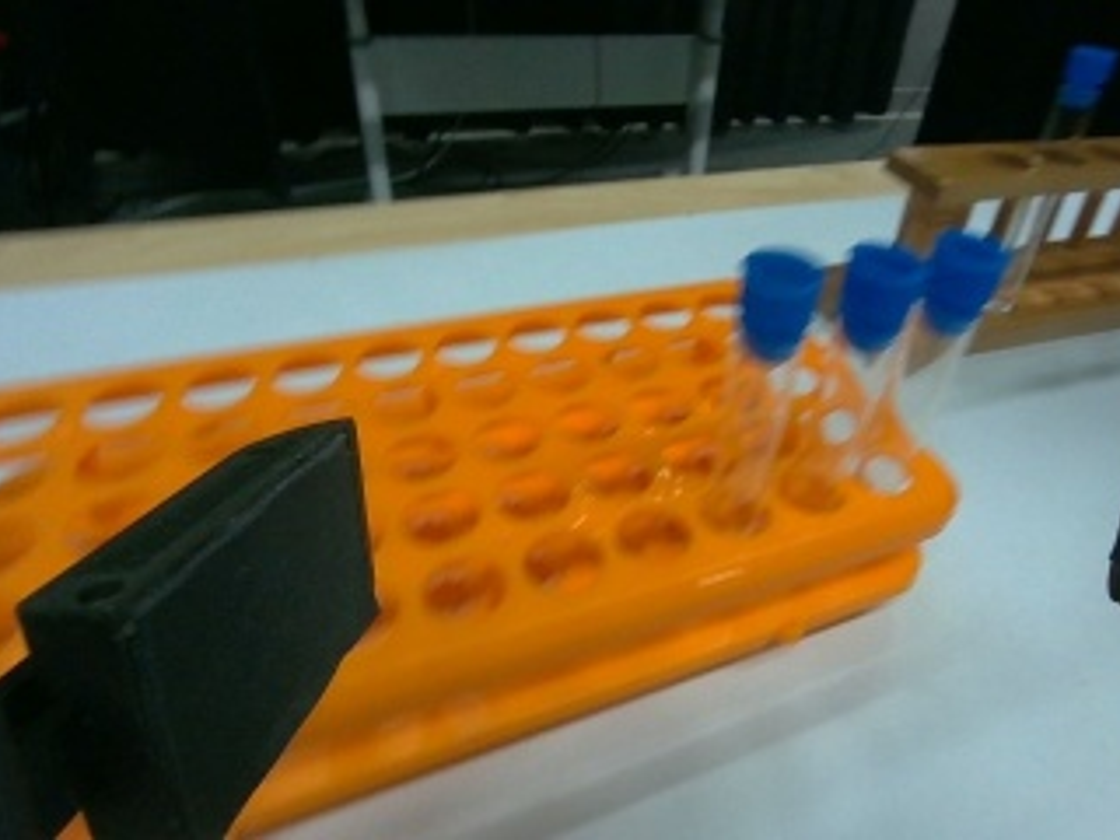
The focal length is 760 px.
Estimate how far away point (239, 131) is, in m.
1.464
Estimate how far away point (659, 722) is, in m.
0.196
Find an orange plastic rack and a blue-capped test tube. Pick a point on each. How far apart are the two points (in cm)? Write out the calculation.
Orange plastic rack: pixel (568, 593), depth ≈ 16.6 cm
Blue-capped test tube: pixel (778, 274), depth ≈ 14.6 cm
Difference across the image ≈ 7.9 cm
Depth difference = 16.6 - 14.6 = 2.0 cm
Straight-line distance = sqrt(difference across the image^2 + depth difference^2) = sqrt(7.9^2 + 2.0^2) = 8.1 cm
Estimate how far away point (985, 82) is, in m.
1.372
